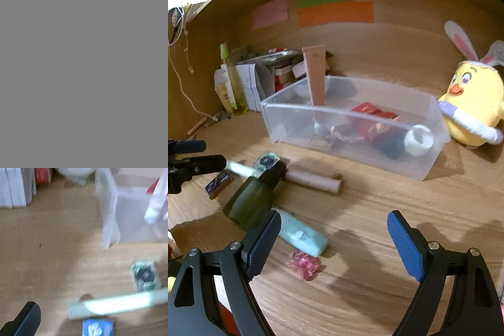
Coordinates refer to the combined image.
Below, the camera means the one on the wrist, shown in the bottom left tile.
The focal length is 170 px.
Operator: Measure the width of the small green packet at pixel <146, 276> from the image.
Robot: Approx. 2.8cm.
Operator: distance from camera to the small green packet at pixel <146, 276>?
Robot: Approx. 17.9cm.
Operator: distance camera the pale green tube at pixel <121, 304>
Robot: Approx. 15.6cm.
